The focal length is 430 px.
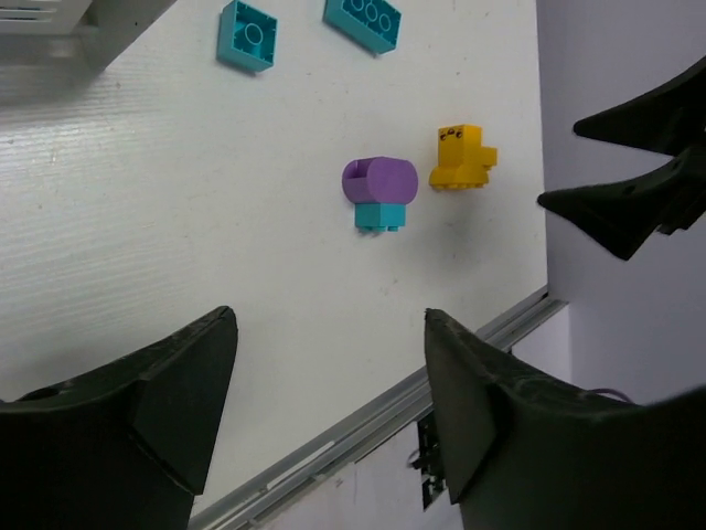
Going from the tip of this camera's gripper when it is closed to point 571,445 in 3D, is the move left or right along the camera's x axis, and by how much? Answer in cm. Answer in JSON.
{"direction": "right", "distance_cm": 3.2}

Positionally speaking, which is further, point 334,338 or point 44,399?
point 334,338

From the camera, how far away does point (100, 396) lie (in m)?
0.073

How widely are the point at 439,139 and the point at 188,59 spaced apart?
0.867 feet

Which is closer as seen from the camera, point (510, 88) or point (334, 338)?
point (334, 338)

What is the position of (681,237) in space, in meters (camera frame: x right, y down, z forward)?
(0.449, -0.042, 0.571)

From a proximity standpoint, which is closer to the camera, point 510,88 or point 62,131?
point 62,131

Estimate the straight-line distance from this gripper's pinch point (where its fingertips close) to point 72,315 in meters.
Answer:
0.181

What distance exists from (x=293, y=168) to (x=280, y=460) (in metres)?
0.239

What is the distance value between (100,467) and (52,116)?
9.19 inches

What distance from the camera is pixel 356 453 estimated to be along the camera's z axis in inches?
16.39

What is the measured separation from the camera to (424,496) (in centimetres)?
49.5

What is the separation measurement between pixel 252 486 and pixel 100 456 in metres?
0.313

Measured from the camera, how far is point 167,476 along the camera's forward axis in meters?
0.092

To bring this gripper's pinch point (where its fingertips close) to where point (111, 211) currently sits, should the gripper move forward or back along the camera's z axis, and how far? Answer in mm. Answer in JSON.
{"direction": "forward", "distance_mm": 106}

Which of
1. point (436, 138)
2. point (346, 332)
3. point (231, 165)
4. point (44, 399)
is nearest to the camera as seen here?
point (44, 399)

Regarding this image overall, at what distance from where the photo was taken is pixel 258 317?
1.083 ft

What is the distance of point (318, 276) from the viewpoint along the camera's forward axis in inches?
14.31

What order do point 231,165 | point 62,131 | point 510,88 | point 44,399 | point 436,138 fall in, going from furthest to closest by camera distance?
point 510,88 > point 436,138 > point 231,165 > point 62,131 > point 44,399

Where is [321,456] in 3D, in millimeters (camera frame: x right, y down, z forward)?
(-21, 170, 392)

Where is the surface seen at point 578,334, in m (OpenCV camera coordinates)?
(0.389, 0.108, 0.715)

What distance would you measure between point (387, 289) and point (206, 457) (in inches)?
12.42

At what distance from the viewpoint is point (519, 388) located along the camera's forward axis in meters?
0.080

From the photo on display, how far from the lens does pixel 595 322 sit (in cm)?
68.9

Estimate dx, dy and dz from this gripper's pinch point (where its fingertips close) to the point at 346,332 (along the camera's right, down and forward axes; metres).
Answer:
(0.007, 0.041, 0.242)

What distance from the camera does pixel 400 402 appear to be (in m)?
0.457

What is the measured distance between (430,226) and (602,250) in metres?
0.354
